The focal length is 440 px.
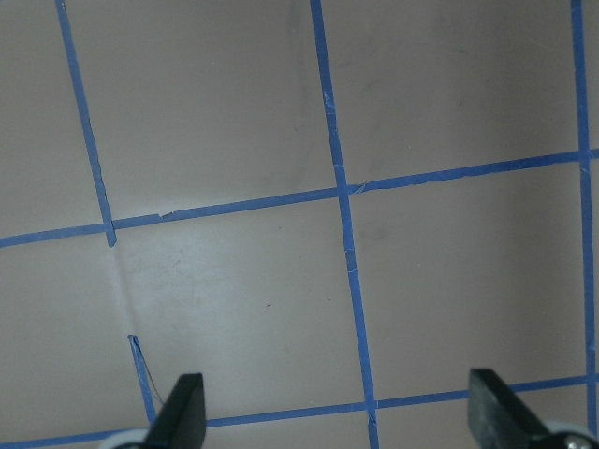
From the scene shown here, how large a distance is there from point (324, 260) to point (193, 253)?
0.452 feet

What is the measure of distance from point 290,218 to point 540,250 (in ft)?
0.843

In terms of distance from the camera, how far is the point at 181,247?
0.457 meters

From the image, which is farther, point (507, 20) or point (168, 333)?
point (168, 333)

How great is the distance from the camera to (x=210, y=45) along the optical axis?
1.375 feet

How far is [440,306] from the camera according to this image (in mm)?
458

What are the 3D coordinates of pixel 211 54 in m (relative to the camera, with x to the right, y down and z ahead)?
(-0.086, -0.164, 0.421)

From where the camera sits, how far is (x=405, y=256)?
0.450m

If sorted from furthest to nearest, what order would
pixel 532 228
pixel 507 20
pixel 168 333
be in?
pixel 168 333, pixel 532 228, pixel 507 20

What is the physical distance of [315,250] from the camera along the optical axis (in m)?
0.452

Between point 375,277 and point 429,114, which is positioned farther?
point 375,277

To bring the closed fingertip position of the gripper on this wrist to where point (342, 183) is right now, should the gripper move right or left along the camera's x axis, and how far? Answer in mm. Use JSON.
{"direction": "right", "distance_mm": 29}

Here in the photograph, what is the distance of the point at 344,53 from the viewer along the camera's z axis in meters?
0.416

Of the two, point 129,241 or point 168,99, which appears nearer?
point 168,99

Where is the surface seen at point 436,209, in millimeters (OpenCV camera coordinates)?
(136, -16, 440)

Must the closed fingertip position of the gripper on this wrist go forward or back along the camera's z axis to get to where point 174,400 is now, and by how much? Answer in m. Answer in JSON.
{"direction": "back", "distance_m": 0.034}

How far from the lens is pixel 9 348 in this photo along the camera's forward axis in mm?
486

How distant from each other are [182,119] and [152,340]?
0.788 feet

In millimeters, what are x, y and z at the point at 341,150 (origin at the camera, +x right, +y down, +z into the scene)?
(39, -74, 433)

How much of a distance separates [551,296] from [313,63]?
0.341 metres

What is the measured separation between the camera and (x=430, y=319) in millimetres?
461

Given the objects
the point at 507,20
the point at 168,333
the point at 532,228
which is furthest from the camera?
the point at 168,333

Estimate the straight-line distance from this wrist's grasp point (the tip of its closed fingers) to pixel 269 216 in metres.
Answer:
0.298

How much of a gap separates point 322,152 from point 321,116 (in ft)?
0.116

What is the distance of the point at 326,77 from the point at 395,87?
6.7cm

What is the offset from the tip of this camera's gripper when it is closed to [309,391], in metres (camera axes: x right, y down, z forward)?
(-0.003, 0.127, 0.322)

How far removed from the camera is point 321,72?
42.0 centimetres
